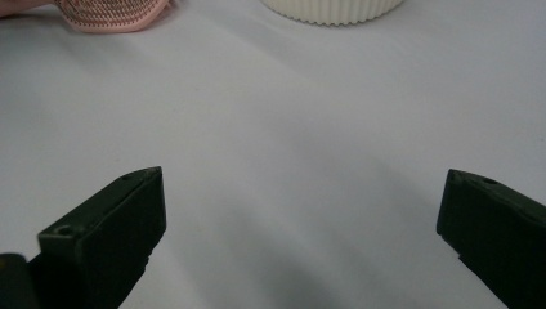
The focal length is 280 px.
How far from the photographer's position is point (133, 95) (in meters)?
0.22

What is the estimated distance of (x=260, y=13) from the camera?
255mm

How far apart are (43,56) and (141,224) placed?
0.949 ft

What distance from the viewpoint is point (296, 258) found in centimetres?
13.4

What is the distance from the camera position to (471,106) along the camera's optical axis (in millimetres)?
169

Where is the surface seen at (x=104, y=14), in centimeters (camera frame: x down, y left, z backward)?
(-13.7, 16.4, -27.2)

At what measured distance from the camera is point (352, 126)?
0.17 m

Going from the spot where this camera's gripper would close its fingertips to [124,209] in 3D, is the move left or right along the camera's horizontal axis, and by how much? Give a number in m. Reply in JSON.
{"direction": "left", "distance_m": 0.046}

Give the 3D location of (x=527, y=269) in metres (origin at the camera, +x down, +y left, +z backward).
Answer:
(0.026, -0.057, -0.062)

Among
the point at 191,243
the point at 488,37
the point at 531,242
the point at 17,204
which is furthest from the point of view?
the point at 488,37

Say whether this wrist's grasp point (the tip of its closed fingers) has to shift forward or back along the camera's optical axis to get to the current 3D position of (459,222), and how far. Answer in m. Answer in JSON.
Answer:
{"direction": "back", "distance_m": 0.033}

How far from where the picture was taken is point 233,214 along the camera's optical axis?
0.15 meters

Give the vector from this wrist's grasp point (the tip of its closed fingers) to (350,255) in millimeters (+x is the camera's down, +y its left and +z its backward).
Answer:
(41, -28, -19)

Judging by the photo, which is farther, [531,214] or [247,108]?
[247,108]

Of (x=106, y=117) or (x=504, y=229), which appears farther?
(x=106, y=117)

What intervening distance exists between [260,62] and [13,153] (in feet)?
0.63

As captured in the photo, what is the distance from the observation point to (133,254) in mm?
73

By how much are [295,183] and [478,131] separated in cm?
10.8

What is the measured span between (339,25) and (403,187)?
15.0 cm

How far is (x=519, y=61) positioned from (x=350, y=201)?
0.15 m

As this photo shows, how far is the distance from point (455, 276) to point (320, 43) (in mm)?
178

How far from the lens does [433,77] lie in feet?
0.61

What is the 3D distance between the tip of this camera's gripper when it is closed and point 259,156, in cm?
6.0

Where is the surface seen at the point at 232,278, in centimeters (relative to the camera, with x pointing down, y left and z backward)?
(5.9, 1.9, -13.3)

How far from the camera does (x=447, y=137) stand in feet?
0.52

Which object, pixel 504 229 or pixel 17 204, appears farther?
pixel 17 204

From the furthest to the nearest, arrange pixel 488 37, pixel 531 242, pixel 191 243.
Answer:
pixel 488 37, pixel 191 243, pixel 531 242
